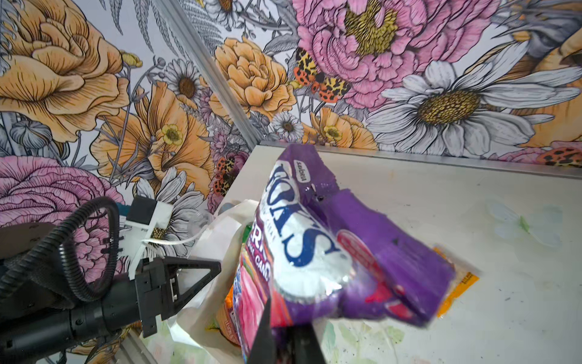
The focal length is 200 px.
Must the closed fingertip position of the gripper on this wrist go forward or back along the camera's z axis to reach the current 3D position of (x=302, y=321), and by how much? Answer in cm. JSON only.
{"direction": "back", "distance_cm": 2.7}

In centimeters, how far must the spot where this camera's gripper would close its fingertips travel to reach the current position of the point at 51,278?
21.9

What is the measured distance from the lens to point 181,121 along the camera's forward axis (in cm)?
62.5

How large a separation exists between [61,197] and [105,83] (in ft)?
0.837

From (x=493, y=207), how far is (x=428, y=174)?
5.26 inches

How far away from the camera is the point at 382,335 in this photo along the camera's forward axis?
386 mm

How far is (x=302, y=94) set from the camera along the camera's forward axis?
1.931 feet

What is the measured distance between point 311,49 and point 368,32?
0.129m

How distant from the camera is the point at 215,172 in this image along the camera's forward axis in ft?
2.501

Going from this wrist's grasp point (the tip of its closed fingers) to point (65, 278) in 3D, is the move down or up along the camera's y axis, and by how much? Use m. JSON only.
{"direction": "down", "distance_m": 0.022}

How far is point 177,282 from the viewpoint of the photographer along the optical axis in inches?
10.70

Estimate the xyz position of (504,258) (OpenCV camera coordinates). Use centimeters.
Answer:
(40.7, 11.2, 37.7)

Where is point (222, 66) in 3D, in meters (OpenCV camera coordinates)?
(-0.200, -0.374, 0.647)

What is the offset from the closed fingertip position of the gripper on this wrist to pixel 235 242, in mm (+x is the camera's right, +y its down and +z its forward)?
(-80, 26, 237)

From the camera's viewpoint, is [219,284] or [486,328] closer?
[219,284]

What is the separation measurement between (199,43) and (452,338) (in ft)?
2.883

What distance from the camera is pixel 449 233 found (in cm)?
42.9

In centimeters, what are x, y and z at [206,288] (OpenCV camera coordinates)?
(-11.5, 13.1, 29.9)

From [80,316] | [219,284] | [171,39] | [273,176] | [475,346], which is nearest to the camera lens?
[273,176]

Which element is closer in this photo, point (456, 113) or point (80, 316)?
point (80, 316)

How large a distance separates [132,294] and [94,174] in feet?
1.321

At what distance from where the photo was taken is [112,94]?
484 millimetres

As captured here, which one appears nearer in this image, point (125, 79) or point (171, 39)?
point (125, 79)

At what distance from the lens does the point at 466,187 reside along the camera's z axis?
1.517ft

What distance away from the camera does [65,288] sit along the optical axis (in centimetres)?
18.7

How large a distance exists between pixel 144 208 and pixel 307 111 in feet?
1.686

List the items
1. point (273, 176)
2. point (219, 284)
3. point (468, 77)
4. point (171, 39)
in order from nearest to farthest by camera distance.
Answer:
1. point (273, 176)
2. point (219, 284)
3. point (468, 77)
4. point (171, 39)
